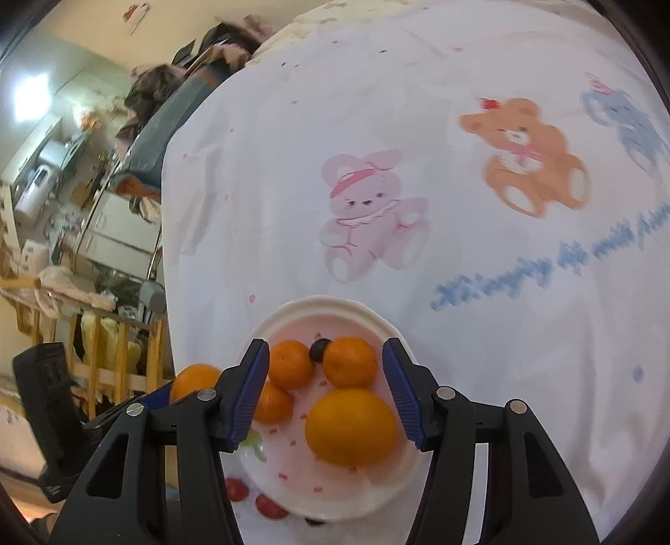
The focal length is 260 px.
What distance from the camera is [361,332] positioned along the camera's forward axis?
0.197 meters

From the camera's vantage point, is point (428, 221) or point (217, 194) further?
point (217, 194)

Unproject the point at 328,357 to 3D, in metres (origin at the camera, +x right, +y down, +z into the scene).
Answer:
(0.002, 0.058, 0.187)

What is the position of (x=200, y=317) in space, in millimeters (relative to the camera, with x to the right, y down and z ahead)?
(-167, 52, 316)

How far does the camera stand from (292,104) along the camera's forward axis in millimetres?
333

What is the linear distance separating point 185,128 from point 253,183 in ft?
0.889

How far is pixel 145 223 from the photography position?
7.027ft

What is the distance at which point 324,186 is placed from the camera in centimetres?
27.8

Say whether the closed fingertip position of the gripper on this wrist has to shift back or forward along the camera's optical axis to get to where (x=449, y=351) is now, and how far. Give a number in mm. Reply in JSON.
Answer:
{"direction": "forward", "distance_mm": 30}

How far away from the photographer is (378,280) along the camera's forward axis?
8.38 inches

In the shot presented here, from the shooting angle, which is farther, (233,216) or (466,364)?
(233,216)

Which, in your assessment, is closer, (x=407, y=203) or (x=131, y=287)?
(x=407, y=203)

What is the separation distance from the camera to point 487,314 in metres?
0.150

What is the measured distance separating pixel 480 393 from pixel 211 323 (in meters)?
0.307

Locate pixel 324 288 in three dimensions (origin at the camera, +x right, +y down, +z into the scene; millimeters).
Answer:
(-1, 9, 242)

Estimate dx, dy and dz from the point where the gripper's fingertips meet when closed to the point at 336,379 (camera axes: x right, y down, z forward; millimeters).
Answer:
(7, 37, 50)

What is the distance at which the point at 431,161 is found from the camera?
207 mm

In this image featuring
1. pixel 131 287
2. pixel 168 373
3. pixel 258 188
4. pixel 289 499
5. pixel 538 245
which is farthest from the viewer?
pixel 131 287

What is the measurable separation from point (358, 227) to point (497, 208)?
0.420 ft

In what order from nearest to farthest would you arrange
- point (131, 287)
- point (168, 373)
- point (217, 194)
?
point (217, 194), point (168, 373), point (131, 287)

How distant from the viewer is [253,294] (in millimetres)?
288

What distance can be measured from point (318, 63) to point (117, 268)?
2383mm

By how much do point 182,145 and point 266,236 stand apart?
1.021 feet

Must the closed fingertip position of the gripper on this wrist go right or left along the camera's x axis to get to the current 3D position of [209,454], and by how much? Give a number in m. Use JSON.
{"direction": "left", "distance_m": 0.031}

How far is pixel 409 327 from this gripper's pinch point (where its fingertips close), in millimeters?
83

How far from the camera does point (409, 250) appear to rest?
0.202m

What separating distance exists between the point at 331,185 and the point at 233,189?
191 mm
